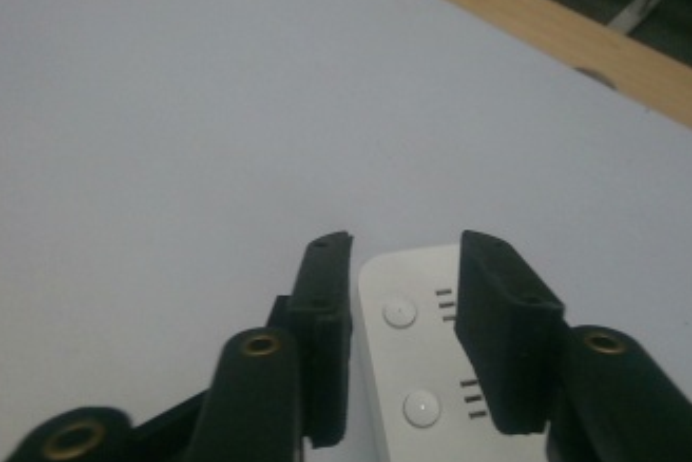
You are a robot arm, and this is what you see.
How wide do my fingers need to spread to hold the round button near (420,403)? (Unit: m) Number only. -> 0.014
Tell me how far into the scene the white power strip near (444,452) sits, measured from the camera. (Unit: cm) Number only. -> 17.0
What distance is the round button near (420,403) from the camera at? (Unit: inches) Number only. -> 7.0
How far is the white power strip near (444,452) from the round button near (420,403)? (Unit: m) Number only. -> 0.019
